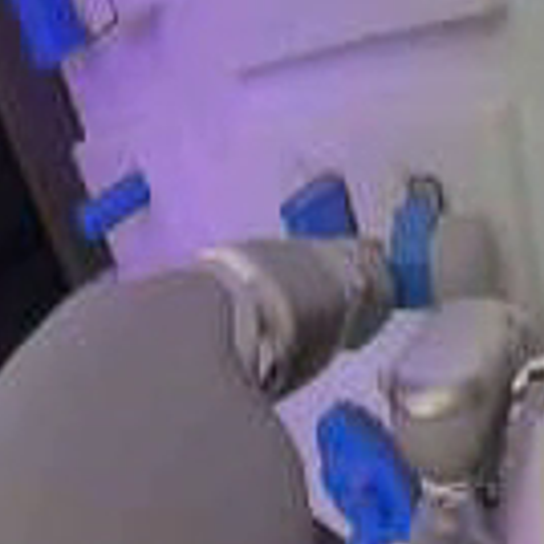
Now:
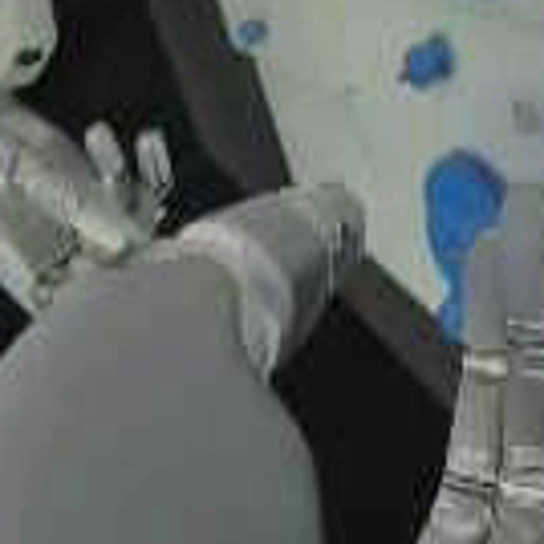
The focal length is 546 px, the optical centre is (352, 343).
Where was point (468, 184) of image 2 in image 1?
[355, 433]
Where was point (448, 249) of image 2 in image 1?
[344, 495]
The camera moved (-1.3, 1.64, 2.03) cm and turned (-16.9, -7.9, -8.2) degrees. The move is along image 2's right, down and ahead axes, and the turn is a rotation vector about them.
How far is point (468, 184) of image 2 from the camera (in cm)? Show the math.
Match in image 1: (355, 433)
Lens distortion: too large to triangulate
Depth ≈ 19.9 cm
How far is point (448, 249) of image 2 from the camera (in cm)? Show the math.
Match in image 1: (344, 495)
Lens distortion: too large to triangulate
Depth ≈ 22.3 cm
